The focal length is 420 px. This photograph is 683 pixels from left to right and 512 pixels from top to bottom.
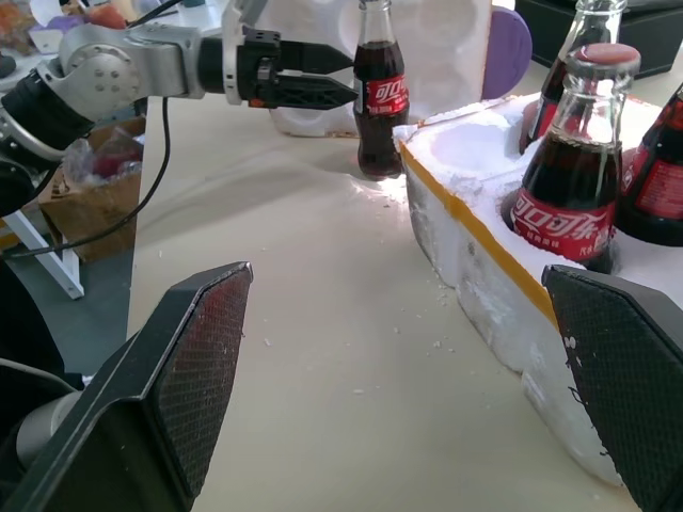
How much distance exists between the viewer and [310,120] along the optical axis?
51.9 centimetres

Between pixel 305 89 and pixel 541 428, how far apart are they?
0.322 metres

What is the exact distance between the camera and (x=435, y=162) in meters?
0.289

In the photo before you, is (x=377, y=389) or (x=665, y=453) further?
(x=377, y=389)

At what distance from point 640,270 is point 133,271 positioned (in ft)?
1.326

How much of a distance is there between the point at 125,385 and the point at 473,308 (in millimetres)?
263

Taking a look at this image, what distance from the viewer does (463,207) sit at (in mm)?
252

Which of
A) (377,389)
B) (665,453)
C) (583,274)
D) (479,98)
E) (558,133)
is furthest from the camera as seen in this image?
(479,98)

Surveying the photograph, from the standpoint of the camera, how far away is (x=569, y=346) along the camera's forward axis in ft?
0.297

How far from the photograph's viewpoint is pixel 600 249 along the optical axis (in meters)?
0.228

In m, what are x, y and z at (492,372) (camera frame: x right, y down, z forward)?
(0.106, 0.080, 0.286)

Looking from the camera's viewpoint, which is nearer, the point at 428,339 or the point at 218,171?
the point at 428,339

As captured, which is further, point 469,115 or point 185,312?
point 469,115

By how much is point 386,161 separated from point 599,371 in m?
0.377

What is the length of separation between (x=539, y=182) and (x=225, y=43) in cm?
28.6

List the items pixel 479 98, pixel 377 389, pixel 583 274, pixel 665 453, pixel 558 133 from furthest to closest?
pixel 479 98, pixel 377 389, pixel 558 133, pixel 583 274, pixel 665 453

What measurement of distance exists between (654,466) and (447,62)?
0.445 metres

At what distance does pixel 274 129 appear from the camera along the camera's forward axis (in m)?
0.579

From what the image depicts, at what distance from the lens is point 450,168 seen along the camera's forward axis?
0.932 ft

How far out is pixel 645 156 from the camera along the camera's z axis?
9.48 inches

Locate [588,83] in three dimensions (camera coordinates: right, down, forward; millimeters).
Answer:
(111, -77, 185)

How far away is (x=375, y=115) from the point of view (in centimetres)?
39.6

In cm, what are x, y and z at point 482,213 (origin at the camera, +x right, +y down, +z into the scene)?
(8.3, -2.4, 24.1)
